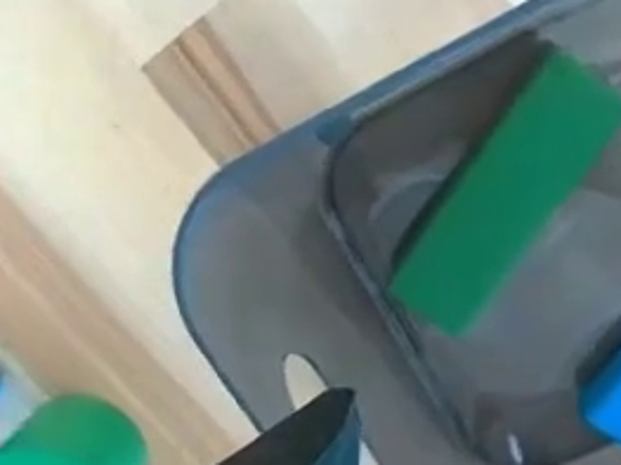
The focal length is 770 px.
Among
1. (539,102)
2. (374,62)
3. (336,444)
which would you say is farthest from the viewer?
(374,62)

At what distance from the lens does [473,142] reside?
200mm

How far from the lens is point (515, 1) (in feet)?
0.621

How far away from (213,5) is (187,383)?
0.108m

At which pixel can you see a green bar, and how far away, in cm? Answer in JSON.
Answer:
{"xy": [501, 192], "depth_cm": 18.5}

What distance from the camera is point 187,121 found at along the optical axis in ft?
0.703

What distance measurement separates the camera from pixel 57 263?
0.233 metres

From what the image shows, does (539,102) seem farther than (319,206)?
No

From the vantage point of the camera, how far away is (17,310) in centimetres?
24.0

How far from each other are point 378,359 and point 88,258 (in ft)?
0.286

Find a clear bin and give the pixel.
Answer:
(256, 239)

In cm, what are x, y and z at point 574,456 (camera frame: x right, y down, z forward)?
(8.0, 6.8, 22.0)

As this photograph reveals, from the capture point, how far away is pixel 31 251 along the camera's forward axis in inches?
9.21

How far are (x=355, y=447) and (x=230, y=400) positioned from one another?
143 millimetres

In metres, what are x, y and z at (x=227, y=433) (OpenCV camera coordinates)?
(-0.024, 0.062, 0.240)

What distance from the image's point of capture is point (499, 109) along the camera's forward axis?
19.7 centimetres

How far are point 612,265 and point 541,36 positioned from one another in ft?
0.212

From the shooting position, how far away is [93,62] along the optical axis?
21.5cm

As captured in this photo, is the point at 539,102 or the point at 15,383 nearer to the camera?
the point at 539,102
